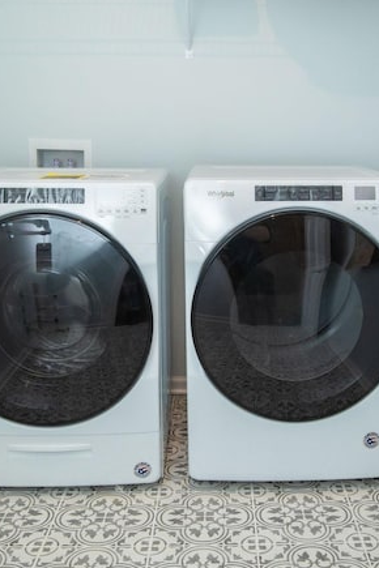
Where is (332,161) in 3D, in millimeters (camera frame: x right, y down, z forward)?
(515, -440, 2329)

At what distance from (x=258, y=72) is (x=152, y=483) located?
1.43 meters

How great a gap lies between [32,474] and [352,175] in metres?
1.23

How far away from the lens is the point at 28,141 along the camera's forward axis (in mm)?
2306

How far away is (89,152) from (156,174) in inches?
19.3

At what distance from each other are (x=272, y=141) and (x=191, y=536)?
138 centimetres

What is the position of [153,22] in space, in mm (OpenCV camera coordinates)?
(-125, -898, 2226)

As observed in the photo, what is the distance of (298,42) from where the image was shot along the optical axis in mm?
2244

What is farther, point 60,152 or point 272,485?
point 60,152

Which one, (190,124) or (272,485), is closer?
(272,485)

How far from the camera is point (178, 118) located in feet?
7.51

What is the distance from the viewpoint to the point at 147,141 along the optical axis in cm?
230

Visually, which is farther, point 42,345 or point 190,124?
point 190,124

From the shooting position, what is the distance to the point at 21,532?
163cm

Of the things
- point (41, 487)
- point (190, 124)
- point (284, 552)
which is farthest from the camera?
point (190, 124)

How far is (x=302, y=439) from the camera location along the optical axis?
1.78m

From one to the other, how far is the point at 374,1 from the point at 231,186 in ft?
3.38

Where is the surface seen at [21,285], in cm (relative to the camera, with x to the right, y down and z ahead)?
(-44, 1, 167)

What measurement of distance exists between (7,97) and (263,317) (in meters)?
1.28

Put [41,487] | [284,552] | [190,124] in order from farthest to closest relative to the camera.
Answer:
1. [190,124]
2. [41,487]
3. [284,552]

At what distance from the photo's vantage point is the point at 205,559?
4.98 ft

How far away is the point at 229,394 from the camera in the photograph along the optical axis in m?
1.73

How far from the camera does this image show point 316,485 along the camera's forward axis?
1854mm
